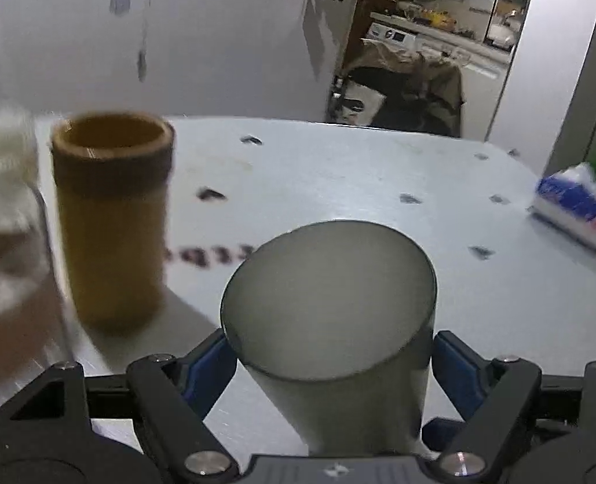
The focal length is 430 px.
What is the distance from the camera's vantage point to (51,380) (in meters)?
0.085

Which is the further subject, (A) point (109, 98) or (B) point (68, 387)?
(A) point (109, 98)

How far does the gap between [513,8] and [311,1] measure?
1.589 m

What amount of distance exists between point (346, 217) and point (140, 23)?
3.034ft

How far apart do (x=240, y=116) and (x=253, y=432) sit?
1134 mm

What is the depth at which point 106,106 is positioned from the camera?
3.580ft

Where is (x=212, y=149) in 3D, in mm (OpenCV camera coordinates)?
(-106, -113, 521)

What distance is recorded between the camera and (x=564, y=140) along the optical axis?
1.588 meters

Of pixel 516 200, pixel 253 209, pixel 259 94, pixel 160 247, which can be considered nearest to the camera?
pixel 160 247

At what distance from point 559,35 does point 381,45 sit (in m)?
0.973

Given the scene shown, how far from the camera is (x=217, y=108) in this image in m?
1.201

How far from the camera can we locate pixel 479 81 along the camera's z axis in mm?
2002

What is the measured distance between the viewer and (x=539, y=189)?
0.504m

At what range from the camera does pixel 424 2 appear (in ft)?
9.771

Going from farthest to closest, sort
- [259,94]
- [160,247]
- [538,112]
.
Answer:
[538,112] > [259,94] > [160,247]

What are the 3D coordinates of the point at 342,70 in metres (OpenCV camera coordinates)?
(0.129, -0.525, 1.255)

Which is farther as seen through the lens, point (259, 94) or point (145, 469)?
point (259, 94)

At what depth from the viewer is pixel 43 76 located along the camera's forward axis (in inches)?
38.54

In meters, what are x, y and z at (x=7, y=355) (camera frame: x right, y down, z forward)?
(-0.093, 0.036, 0.112)

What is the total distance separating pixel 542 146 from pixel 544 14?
63.4cm

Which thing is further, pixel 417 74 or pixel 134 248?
pixel 417 74

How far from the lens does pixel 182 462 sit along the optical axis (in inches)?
2.53

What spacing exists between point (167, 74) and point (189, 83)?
70 millimetres
